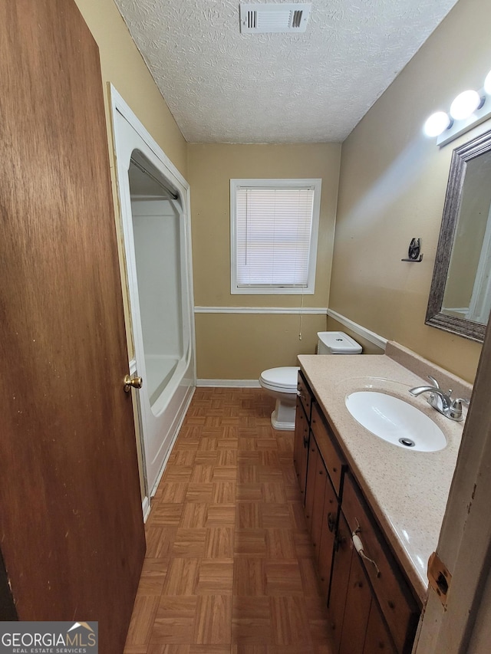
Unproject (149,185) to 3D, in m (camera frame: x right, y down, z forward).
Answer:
(-0.80, -1.19, 2.20)

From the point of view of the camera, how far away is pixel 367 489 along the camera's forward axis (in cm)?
65

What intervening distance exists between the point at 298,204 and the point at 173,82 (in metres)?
1.36

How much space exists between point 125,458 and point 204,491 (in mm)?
839

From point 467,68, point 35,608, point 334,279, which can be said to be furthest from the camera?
point 334,279

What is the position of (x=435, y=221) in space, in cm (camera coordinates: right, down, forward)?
(87, -49, 121)

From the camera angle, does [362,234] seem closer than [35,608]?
No

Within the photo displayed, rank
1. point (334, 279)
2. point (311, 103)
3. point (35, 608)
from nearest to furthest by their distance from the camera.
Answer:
point (35, 608) < point (311, 103) < point (334, 279)

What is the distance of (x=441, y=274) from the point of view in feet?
3.77

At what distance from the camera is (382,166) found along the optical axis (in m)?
1.65

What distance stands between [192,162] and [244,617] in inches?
120

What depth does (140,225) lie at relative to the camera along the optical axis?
246 centimetres

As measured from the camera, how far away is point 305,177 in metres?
2.44

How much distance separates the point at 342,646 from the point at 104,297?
133 cm

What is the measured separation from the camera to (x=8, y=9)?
47 centimetres

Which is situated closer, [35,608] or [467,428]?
[467,428]

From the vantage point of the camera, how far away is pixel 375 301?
1.72m

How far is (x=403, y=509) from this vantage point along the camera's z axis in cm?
58

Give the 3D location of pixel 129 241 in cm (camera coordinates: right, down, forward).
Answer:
(-56, -42, 127)

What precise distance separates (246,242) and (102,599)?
2504mm

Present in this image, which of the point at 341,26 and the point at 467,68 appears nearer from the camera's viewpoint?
the point at 467,68

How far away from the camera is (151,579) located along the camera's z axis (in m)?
1.16

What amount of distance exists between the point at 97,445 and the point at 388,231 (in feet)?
5.87
